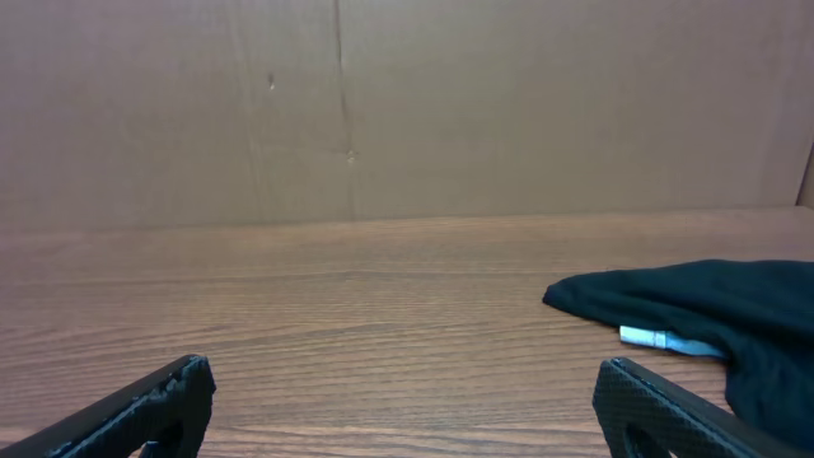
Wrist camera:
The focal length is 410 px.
Is the black garment seen at 735,305 at a distance of less than 50 cm from the tips of the gripper fingers?
yes
